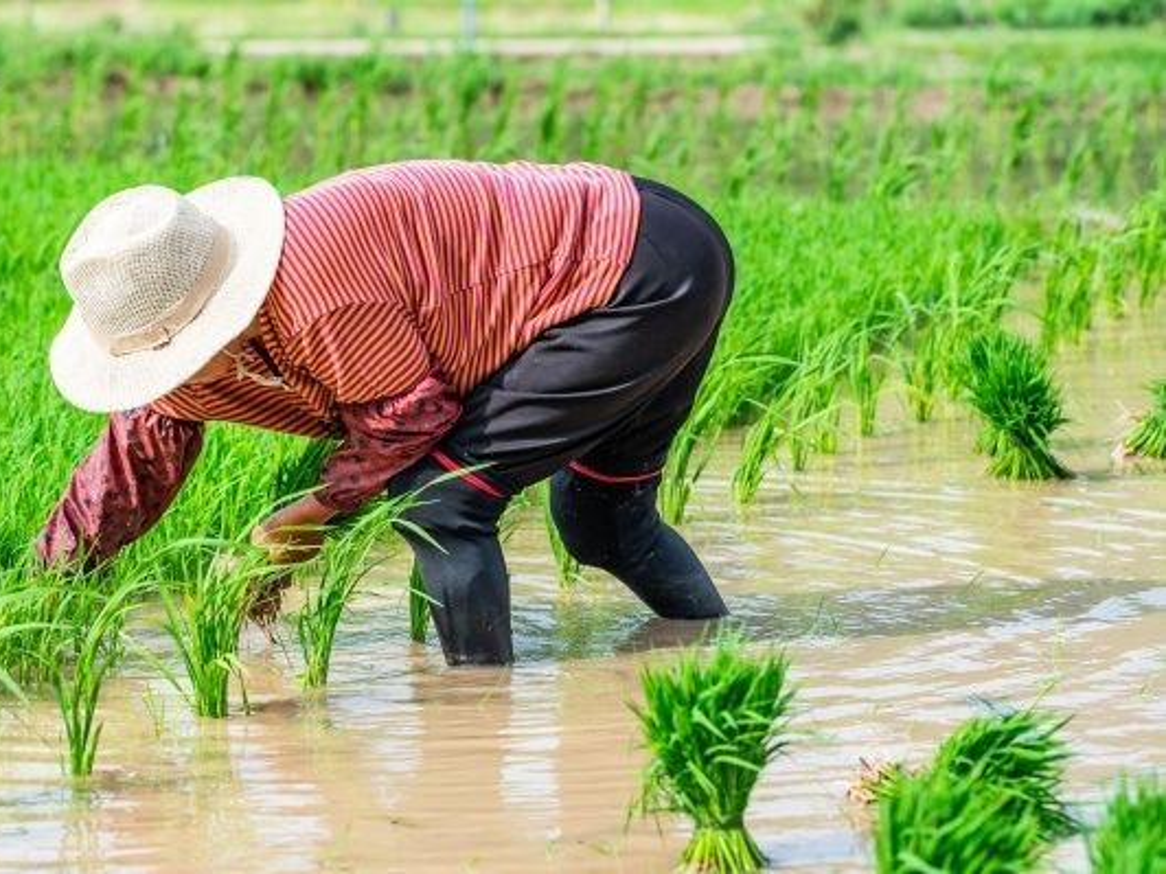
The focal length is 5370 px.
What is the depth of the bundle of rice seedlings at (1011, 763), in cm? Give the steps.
Edge pixels: (931, 762), (1066, 762)
Physical size ≈ 16.7 cm
Size in the image = 1066 − 931 = 135 px
Depth = focal length × physical size ÷ size in the image = 5370 × 16.7 ÷ 135 = 664.3 cm
